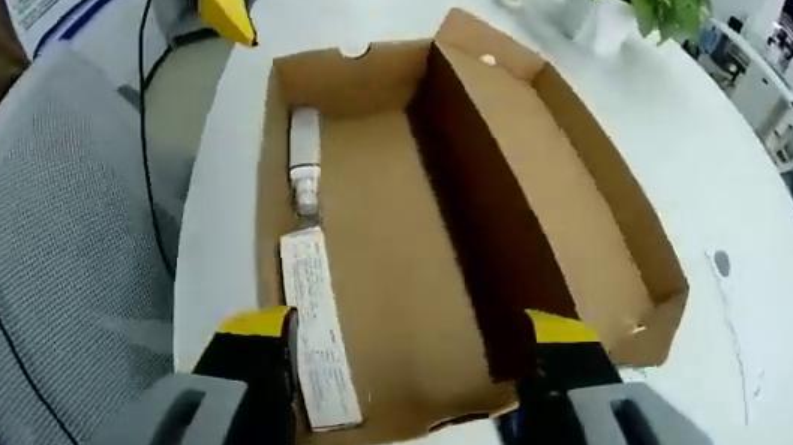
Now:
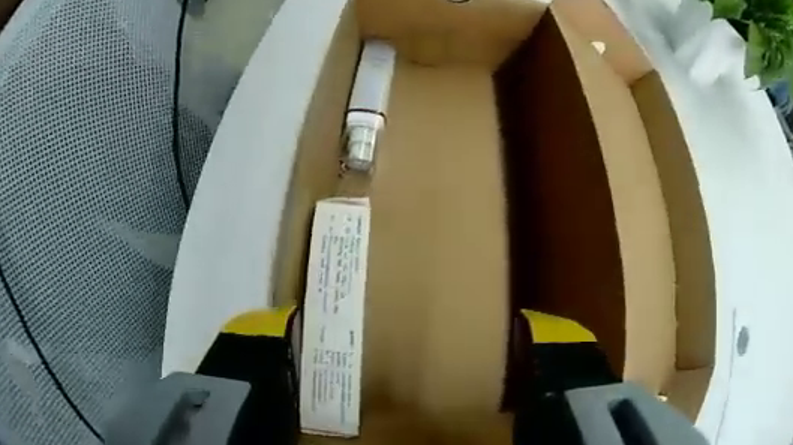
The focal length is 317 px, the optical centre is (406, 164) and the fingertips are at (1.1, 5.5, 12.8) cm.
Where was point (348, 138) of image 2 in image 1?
[295, 190]
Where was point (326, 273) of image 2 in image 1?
[299, 290]
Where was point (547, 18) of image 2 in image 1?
[434, 51]
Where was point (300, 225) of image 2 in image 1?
[271, 267]
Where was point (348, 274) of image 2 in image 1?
[317, 287]
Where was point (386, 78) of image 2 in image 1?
[315, 135]
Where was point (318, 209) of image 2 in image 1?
[282, 243]
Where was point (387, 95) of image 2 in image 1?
[319, 148]
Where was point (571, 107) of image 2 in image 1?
[470, 122]
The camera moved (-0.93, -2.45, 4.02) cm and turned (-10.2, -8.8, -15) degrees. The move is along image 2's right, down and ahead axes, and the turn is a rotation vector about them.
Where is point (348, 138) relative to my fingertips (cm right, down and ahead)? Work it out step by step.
In image 1: (295, 190)
Lens distortion: small
Without the rotation = (295, 190) rotated by (10.2, 8.8, 15) degrees = (351, 112)
Disparity in y = 112 - 138 = -26 px
Pixels from centre = 112 - 164 = -52 px
Depth = (focal length * move down - pixels from centre * move ahead) / disparity = (317 * (-2.45) - (-52) * 4.02) / (-26) = (-776.65 - (-209.04)) / (-26) = -567.61 / (-26) = 21.8 cm
Right of the camera = (x - centre x) * depth / focal length = (348 - 406) * 21.8 / 317 = -4.0 cm
Down from the camera = (y - centre y) * depth / focal length = (138 - 164) * 21.8 / 317 = -1.8 cm
From the fingertips = (right, down, depth) - fingertips = (-4.0, -1.8, 21.8) - (1.1, 5.5, 12.8) = (-5.1, -7.3, 9.0) cm
Would the fingertips close on that exact spot? no
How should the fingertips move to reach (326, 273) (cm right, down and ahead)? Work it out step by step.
In image 1: (299, 290)
Lens distortion: large, but it has little effect on this depth
Without the rotation = (299, 290) rotated by (10.2, 8.8, 15) degrees = (335, 202)
Disparity in y = 202 - 273 = -71 px
Pixels from centre = 202 - 164 = 38 px
Depth = (focal length * move down - pixels from centre * move ahead) / disparity = (317 * (-2.45) - 38 * 4.02) / (-71) = (-776.65 - 152.76) / (-71) = -929.41 / (-71) = 13.1 cm
Right of the camera ~ -3.6 cm
Down from the camera ~ 4.8 cm
From the fingertips = (right, down, depth) - fingertips = (-3.6, 4.8, 13.1) - (1.1, 5.5, 12.8) = (-4.7, -0.7, 0.3) cm
Would the fingertips close on that exact spot? maybe
